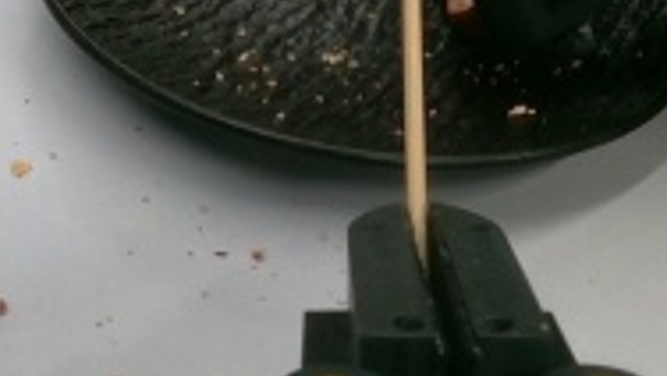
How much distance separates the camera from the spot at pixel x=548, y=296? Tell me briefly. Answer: 18.6 centimetres from the camera.
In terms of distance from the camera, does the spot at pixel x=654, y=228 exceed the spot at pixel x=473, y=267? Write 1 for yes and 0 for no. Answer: 1
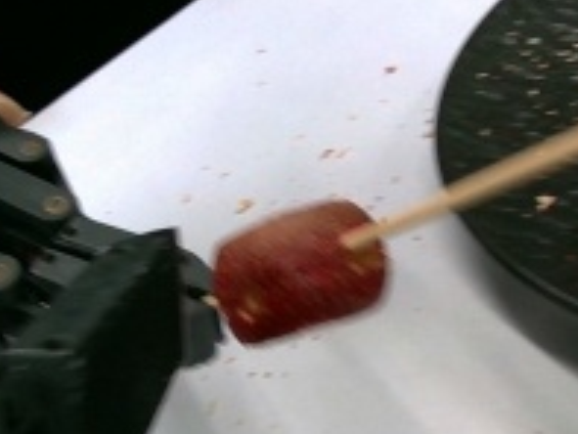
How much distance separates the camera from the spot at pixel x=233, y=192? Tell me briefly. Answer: 29.1 centimetres from the camera.
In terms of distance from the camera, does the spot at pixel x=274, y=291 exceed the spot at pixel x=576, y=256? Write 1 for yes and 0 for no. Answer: 0
